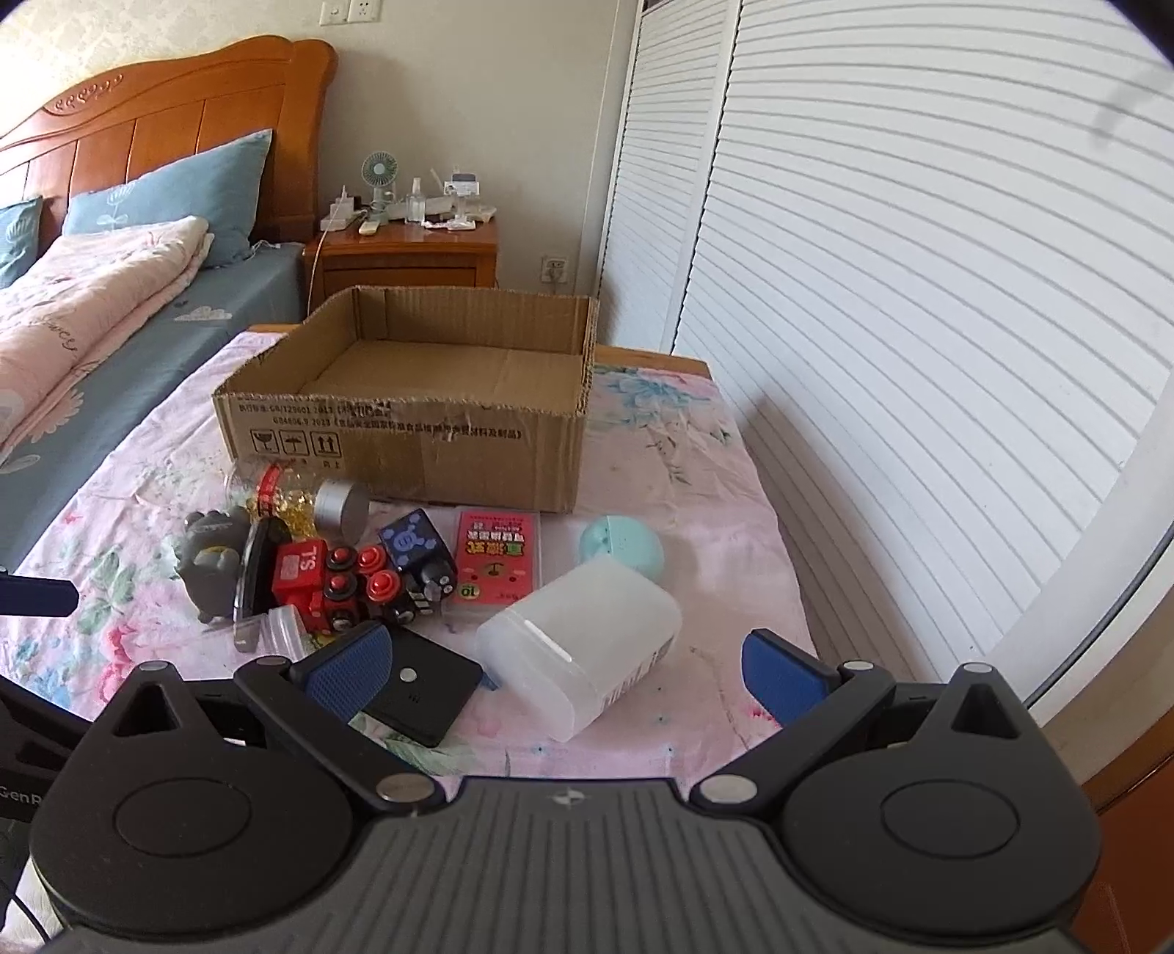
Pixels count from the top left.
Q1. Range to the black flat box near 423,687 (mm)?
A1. 247 mm

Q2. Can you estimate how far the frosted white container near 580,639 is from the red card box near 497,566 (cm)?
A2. 9.1 cm

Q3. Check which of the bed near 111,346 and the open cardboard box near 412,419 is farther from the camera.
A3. the bed

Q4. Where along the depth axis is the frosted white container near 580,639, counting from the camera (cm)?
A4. 24.0 cm

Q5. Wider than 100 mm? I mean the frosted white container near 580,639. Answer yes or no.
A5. no

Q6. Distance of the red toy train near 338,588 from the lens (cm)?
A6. 26.1 cm

